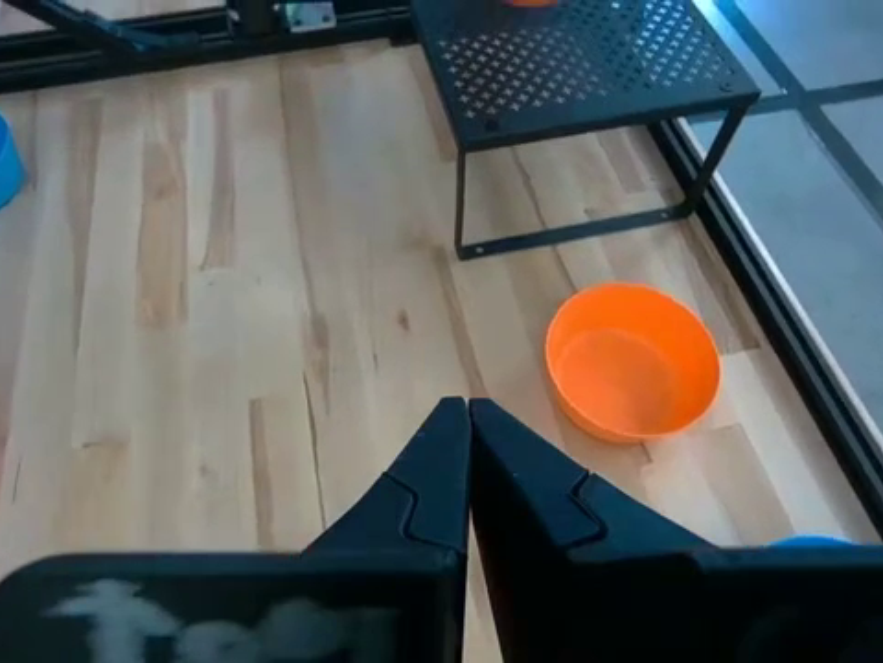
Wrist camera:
The breadth of the orange bowl located at (631, 356) is about 114 mm.
